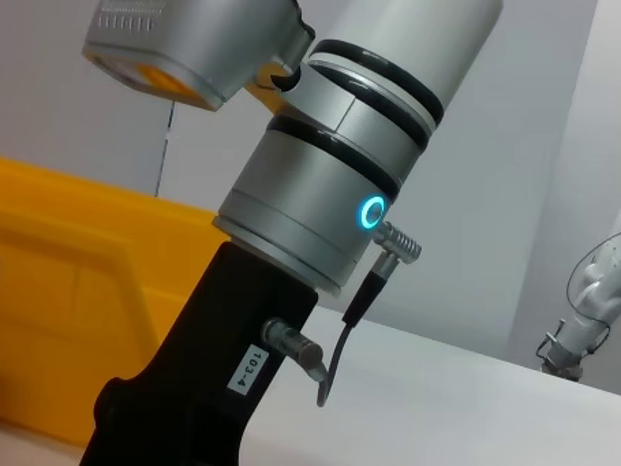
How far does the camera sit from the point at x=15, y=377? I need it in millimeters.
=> around 454 millimeters
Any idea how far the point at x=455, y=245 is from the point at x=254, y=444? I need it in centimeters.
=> around 40.7 centimeters
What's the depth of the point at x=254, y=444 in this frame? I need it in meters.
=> around 0.508 meters
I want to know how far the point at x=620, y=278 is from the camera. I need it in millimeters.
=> around 1909 millimeters
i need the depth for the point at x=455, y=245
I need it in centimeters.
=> around 85.4 centimeters
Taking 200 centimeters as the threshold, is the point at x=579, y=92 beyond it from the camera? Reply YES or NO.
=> YES
